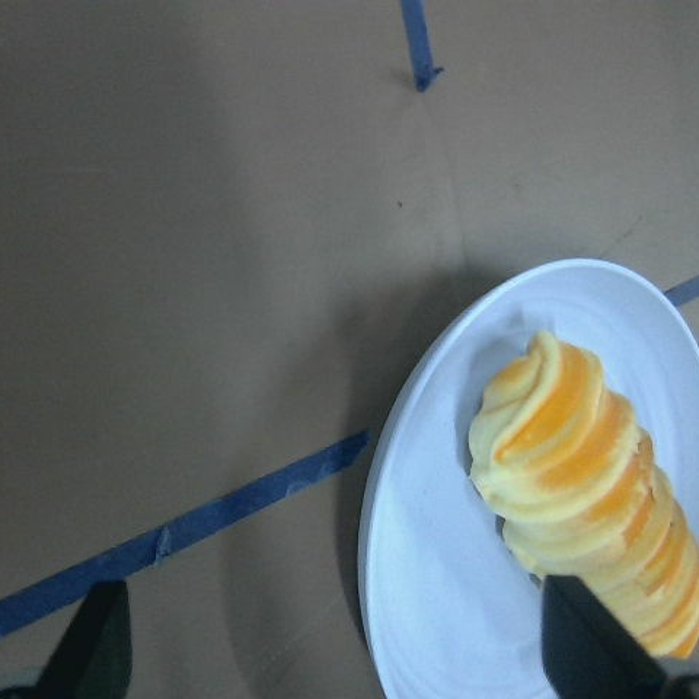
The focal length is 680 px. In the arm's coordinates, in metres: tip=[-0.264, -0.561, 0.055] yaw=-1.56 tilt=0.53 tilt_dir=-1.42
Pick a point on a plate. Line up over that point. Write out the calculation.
Plate: at (434, 584)
Going straight down, the gripper lands at: (225, 531)
Error right in the picture ≈ 0.084 m
Error up in the picture ≈ -0.034 m
Picture right, in the arm's axes = (cos(yaw), sin(yaw)) = (cos(-1.56), sin(-1.56)) = (0.011, -1.000)
Picture up, in the arm's axes = (-sin(yaw), cos(yaw)) = (1.000, 0.011)
Move = error right × picture right + error up × picture up = 0.084 × (0.011, -1.000) + (-0.034) × (1.000, 0.011) = (-0.033, -0.084) m
New position = tip + move = (-0.264, -0.561) + (-0.033, -0.084) = (-0.297, -0.645) m
Length of the move = √((-0.033)² + (-0.084)²) = 0.090 m
Lined up before moving (within 0.02 m)? 0.090 ≥ 0.02, so no
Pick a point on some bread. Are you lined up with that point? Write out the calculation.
Bread: at (587, 482)
Going straight down, the gripper lands at: (225, 531)
Error right in the picture ≈ 0.112 m
Error up in the picture ≈ 0.009 m
Picture right, in the arm's axes = (cos(yaw), sin(yaw)) = (cos(-1.56), sin(-1.56)) = (0.011, -1.000)
Picture up, in the arm's axes = (-sin(yaw), cos(yaw)) = (1.000, 0.011)
Move = error right × picture right + error up × picture up = 0.112 × (0.011, -1.000) + 0.009 × (1.000, 0.011) = (0.010, -0.112) m
New position = tip + move = (-0.264, -0.561) + (0.010, -0.112) = (-0.254, -0.673) m
Length of the move = √(0.010² + (-0.112)²) = 0.112 m
Lined up (within 0.02 m)? 0.112 ≥ 0.02, so no
